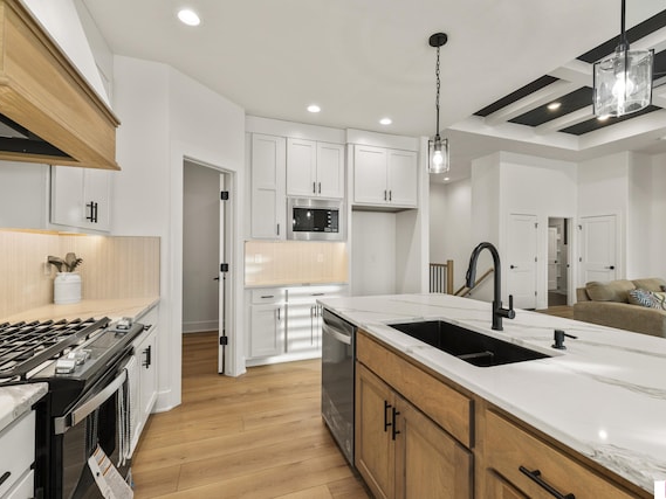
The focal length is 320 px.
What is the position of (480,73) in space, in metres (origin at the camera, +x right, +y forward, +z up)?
(1.34, 2.87, 1.60)

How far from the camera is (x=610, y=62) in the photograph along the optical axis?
1703 mm

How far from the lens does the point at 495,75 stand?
9.54ft

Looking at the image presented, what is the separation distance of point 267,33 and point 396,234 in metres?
3.24

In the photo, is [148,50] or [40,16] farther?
[148,50]

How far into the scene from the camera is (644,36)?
2.94 metres

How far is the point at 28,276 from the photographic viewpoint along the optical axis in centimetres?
218

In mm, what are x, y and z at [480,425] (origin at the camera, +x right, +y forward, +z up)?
(423, 904, -504)

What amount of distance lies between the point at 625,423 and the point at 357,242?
4235mm

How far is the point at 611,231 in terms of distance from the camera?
593 cm

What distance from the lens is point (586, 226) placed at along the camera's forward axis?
6362mm

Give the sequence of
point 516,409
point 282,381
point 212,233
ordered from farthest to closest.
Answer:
point 212,233
point 282,381
point 516,409

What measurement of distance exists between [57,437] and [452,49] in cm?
319

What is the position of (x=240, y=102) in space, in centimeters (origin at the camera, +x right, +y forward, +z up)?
(-97, 350, 157)

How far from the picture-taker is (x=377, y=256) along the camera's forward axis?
4.92 m

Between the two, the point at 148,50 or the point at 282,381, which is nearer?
the point at 148,50

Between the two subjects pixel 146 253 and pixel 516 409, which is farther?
pixel 146 253

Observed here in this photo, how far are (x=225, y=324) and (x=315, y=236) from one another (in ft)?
4.72

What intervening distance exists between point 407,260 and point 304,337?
71.6 inches

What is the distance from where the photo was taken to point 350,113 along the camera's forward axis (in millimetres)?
3754

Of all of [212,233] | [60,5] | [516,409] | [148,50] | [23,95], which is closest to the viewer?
[516,409]

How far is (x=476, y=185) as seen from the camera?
6447mm

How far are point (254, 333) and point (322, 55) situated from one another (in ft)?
9.37
